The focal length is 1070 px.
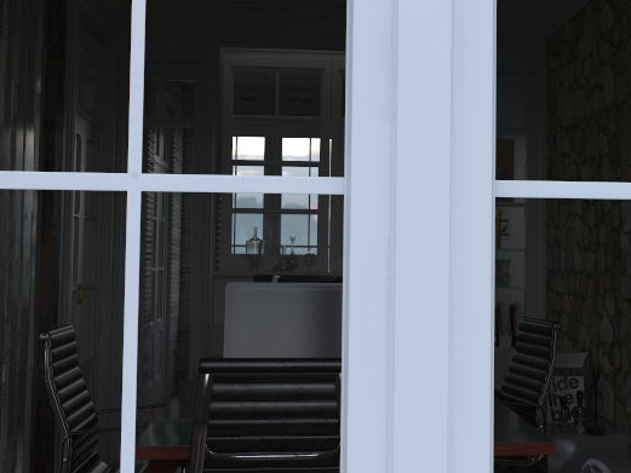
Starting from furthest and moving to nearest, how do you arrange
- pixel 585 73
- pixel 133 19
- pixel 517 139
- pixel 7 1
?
pixel 517 139, pixel 585 73, pixel 7 1, pixel 133 19

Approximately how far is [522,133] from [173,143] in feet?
13.3

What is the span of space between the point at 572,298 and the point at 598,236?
0.68 metres

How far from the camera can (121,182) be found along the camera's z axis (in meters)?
1.40

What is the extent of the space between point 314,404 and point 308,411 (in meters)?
0.03

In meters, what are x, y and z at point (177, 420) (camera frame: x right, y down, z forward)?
(-0.48, 0.65, 3.87)

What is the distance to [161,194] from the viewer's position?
9773 mm

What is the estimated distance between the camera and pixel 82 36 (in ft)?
20.1

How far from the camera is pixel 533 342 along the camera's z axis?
501cm

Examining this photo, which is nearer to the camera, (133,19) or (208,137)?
(133,19)

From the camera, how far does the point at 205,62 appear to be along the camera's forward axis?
23.0 feet

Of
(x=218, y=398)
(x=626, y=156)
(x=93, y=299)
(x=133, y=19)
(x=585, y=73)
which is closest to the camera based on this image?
(x=133, y=19)

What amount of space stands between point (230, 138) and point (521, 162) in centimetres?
221

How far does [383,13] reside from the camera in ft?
4.55

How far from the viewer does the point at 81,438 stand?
423 cm

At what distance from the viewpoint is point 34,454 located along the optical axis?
5.31 m

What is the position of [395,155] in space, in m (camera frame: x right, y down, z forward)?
(0.10, -0.10, 1.37)

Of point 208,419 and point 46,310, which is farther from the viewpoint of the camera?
point 46,310

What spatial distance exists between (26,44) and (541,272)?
361 centimetres

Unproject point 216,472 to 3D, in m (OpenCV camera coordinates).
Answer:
(-0.28, 0.67, 3.14)

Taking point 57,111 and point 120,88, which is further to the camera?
point 120,88

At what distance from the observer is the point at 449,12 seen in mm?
1372

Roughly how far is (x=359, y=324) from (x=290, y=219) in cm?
599
